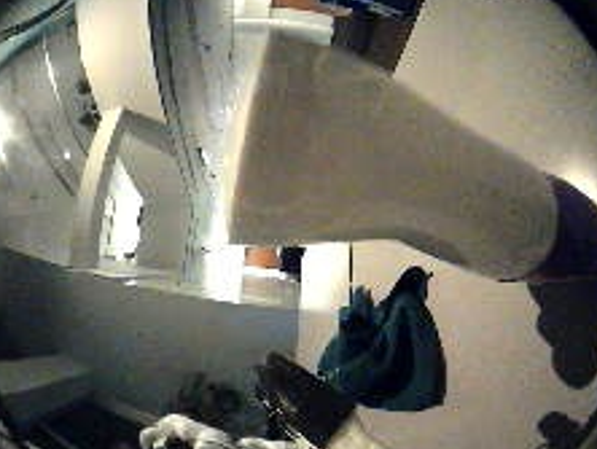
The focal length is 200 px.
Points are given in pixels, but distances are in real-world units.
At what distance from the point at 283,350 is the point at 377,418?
2.140 meters

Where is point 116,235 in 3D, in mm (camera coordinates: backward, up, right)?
(-3682, -92, -4234)

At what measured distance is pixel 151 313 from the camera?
1889mm

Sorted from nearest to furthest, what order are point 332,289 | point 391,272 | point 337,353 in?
point 337,353
point 391,272
point 332,289

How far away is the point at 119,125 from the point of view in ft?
7.989

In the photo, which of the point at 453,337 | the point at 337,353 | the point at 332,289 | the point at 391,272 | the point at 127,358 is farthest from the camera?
the point at 127,358

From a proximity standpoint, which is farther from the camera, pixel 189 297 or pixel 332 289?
pixel 189 297

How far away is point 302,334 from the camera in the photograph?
1.080 meters

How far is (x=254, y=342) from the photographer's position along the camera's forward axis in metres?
2.036

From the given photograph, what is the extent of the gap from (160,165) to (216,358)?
362.3cm

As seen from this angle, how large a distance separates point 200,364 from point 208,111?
5033 millimetres

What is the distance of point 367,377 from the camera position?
235 mm

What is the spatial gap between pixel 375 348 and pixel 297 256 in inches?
105.96

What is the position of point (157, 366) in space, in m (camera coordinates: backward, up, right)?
(-1.726, -1.688, -1.730)

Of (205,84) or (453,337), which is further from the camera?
(205,84)

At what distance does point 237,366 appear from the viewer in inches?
75.80

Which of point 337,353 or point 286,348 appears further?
point 286,348

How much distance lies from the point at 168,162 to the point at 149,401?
4.026 metres

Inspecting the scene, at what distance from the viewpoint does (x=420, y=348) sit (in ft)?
0.709

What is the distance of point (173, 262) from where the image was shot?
363.3 cm

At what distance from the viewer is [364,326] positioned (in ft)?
1.029

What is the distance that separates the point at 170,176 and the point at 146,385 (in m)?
3.659

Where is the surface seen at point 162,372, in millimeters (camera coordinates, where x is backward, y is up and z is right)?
(-1721, -1755, -1661)
